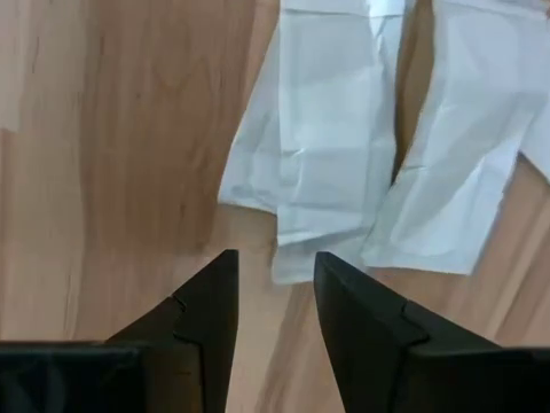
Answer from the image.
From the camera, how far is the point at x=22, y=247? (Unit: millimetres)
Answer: ~103 millimetres
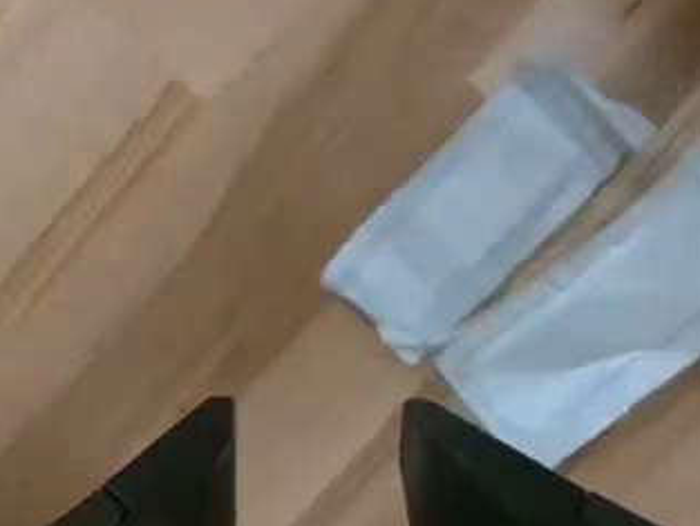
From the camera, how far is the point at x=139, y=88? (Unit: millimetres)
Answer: ~186 millimetres
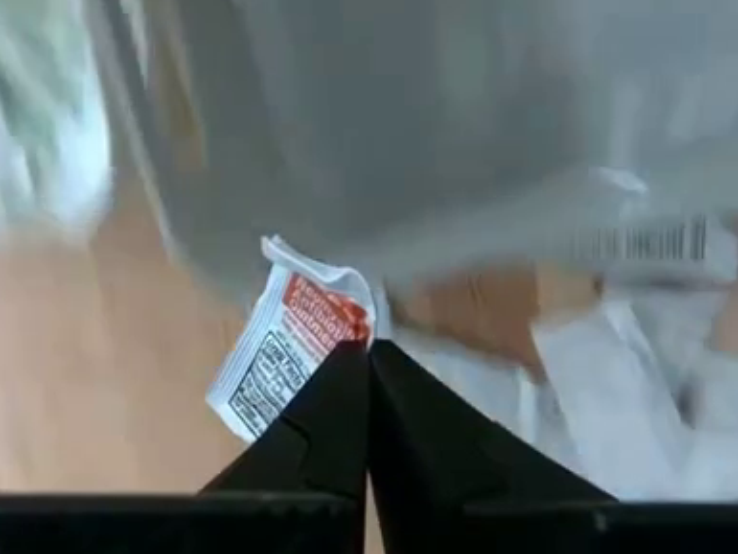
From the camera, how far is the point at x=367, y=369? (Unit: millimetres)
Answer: ~93 millimetres
